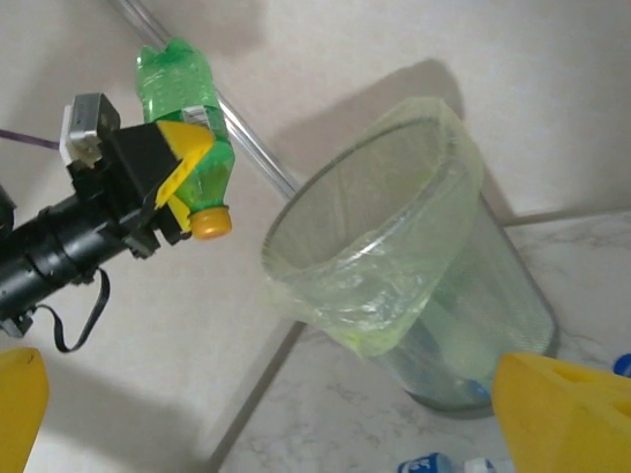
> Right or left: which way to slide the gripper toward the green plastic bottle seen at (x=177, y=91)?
Left, that's it.
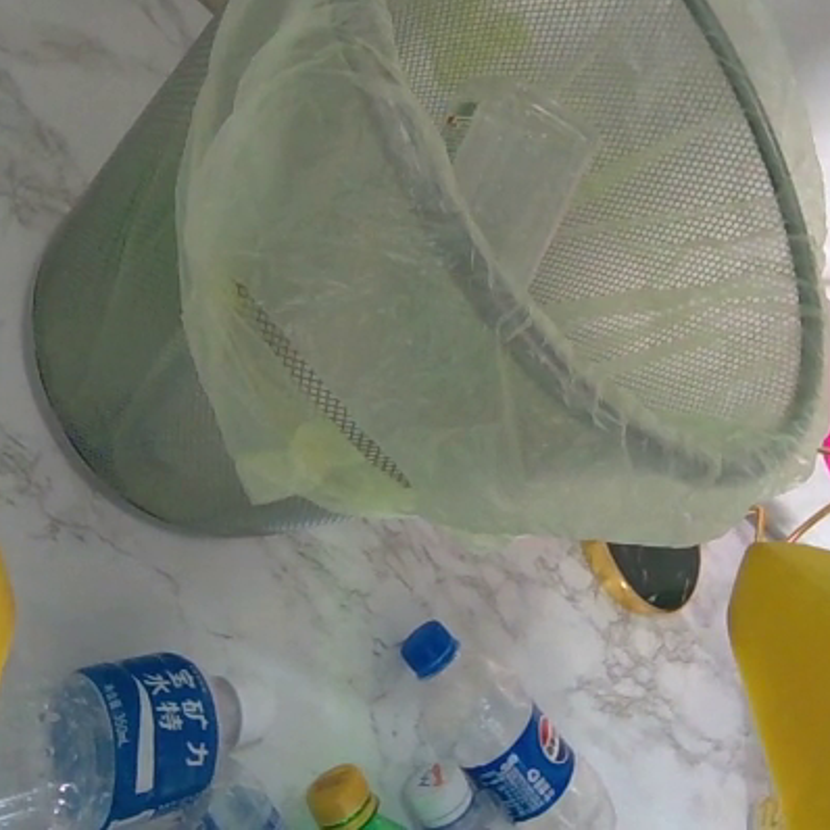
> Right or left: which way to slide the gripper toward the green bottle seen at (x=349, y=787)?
Left, that's it.
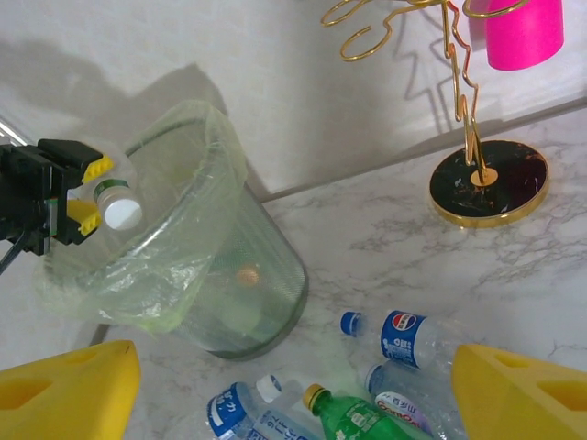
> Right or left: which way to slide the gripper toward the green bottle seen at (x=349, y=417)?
Right, that's it.
